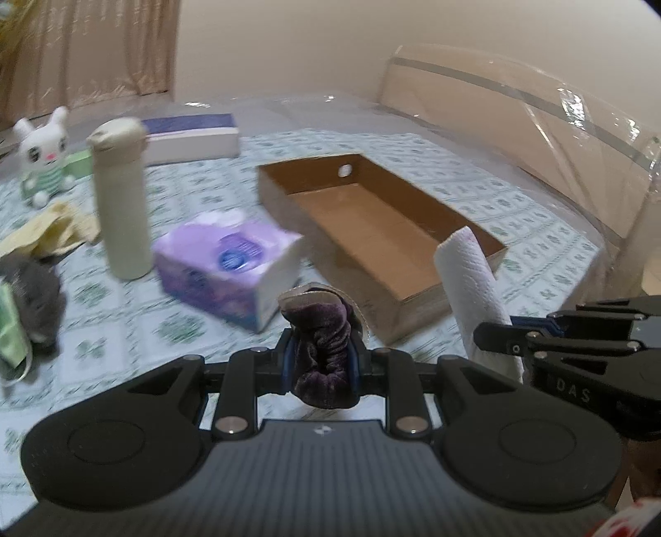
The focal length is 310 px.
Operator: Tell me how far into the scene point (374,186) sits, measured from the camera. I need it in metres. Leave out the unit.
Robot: 0.56
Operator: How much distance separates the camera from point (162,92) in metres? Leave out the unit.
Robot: 1.60
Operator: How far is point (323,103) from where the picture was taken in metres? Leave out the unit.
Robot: 1.31
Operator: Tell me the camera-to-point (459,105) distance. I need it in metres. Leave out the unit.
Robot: 1.27
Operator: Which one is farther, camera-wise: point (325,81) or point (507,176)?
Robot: point (325,81)
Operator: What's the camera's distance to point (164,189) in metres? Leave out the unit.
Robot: 0.50
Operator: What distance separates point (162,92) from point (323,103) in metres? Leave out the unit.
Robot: 1.16
